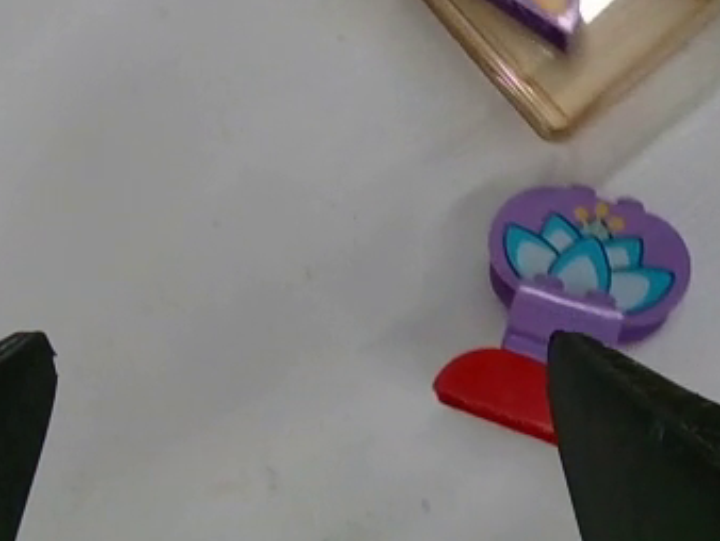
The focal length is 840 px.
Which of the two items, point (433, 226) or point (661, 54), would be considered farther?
point (433, 226)

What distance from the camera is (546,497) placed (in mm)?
311

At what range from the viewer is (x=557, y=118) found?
30.1 centimetres

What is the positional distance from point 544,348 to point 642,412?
0.495 feet

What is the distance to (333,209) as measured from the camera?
0.327 metres

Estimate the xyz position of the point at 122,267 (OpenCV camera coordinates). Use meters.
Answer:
(-0.103, -0.001, 0.356)

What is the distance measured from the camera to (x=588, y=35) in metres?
0.296

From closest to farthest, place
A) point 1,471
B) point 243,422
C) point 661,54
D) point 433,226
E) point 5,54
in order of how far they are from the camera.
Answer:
point 1,471 < point 661,54 < point 433,226 < point 243,422 < point 5,54

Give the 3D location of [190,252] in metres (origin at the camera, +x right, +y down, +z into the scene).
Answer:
(-0.071, -0.008, 0.346)

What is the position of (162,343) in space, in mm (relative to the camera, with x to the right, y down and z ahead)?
(-84, 31, 352)

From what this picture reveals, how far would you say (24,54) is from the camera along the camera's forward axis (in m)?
0.363

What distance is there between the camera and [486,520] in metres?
0.318

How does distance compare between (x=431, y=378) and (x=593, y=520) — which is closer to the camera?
(x=593, y=520)

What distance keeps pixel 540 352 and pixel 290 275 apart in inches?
4.53

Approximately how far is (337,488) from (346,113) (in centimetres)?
14.8

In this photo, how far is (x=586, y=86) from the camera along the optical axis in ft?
0.977

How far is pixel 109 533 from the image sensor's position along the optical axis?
366 millimetres

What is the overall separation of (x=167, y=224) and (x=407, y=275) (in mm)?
105

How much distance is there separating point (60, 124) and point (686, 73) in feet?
0.834

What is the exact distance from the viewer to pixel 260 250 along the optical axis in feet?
1.106

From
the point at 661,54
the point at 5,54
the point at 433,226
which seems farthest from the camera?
the point at 5,54

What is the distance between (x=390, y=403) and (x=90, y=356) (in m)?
0.137

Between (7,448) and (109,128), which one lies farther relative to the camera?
(109,128)
